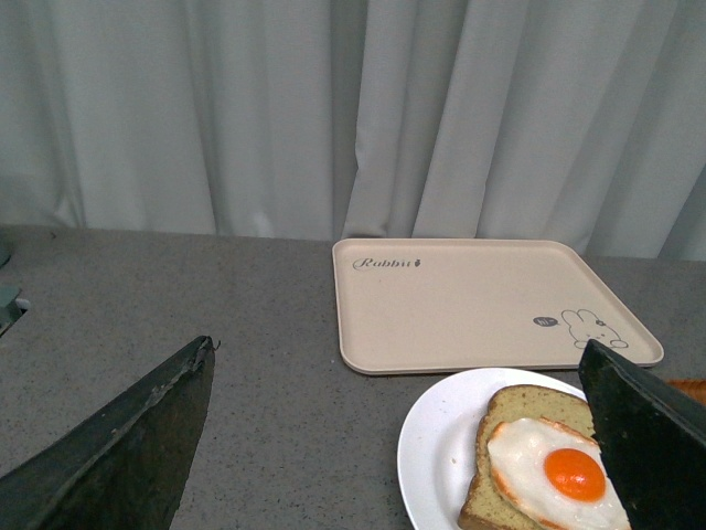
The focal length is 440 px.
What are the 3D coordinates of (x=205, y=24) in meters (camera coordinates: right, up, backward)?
(-0.178, 0.298, -0.528)

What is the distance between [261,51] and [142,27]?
142mm

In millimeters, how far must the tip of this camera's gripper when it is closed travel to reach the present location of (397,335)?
419

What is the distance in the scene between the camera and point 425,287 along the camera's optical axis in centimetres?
60.0

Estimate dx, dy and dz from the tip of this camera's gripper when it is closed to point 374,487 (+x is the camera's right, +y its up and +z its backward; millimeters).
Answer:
(9, -156, -258)

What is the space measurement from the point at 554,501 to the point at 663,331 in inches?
14.78

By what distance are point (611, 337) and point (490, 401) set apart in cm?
24.3

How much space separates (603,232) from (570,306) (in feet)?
0.657

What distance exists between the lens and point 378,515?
34.1 cm

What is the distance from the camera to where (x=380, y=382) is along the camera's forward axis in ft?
1.487

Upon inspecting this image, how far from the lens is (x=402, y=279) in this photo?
611 millimetres

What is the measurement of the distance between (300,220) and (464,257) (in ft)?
0.842

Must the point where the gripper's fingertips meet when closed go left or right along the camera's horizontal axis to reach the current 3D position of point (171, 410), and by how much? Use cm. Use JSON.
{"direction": "left", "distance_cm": 4.1}

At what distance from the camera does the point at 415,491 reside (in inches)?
12.86

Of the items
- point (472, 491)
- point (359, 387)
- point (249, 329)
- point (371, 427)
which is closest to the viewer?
point (472, 491)

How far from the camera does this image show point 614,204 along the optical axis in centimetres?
68.6

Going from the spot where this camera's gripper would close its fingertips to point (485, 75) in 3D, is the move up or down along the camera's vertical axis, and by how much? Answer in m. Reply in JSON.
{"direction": "up", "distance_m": 0.265}

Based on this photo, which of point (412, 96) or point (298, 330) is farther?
point (412, 96)

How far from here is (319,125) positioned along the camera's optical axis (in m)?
0.585

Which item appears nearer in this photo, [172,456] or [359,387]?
[172,456]

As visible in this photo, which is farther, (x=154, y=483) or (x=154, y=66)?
(x=154, y=66)

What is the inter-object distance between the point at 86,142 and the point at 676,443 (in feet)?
2.296

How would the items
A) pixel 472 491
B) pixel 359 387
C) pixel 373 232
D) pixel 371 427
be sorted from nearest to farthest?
pixel 472 491 → pixel 371 427 → pixel 359 387 → pixel 373 232

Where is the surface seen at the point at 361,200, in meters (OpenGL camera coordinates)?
(0.012, 0.103, -0.641)

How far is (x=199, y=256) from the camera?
62.7 centimetres

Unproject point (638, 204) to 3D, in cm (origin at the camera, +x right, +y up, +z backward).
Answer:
(44.4, 10.3, -67.8)

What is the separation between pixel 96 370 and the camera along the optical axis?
1.444 ft
